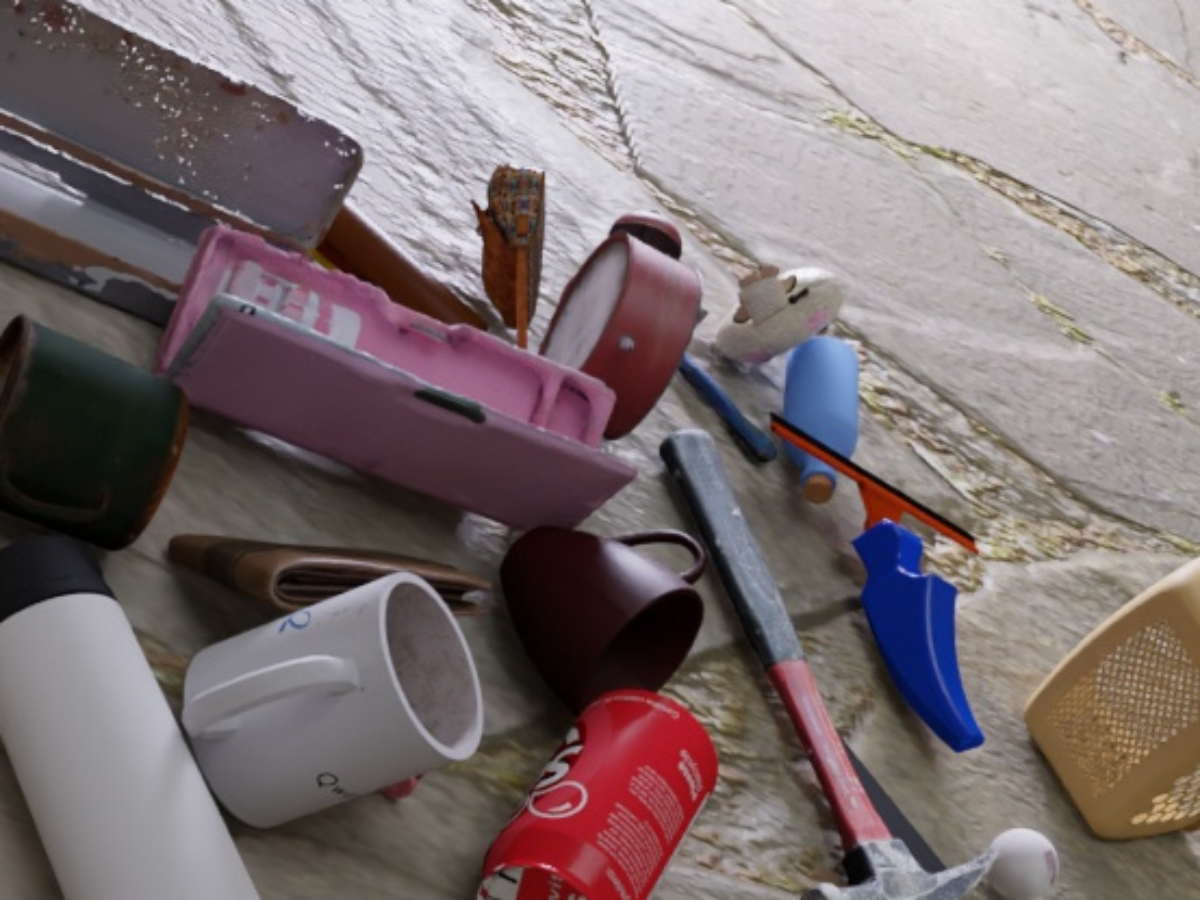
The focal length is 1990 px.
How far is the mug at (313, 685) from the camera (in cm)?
82.9
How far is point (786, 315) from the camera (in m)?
1.25
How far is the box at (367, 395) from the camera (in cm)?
98.9
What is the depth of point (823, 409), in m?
1.24
